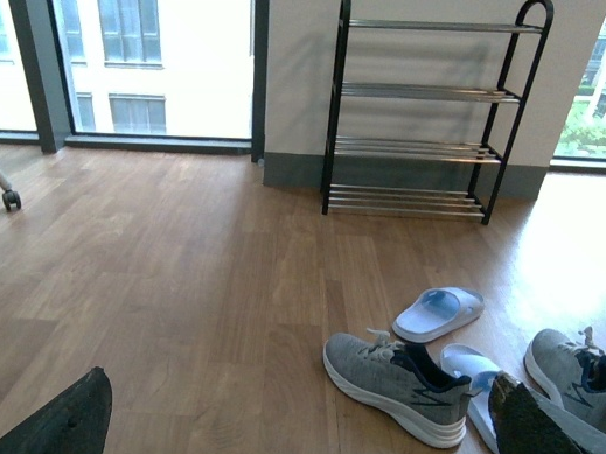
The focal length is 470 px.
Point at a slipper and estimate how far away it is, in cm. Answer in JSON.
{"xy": [443, 309], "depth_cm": 91.0}
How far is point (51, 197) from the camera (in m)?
1.492
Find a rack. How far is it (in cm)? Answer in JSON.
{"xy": [339, 195], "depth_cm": 151.3}
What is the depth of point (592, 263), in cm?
113.3
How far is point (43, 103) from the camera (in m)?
1.731
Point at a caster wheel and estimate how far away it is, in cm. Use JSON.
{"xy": [12, 197], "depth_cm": 137.6}
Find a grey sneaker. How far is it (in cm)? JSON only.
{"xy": [388, 376], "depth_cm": 72.0}
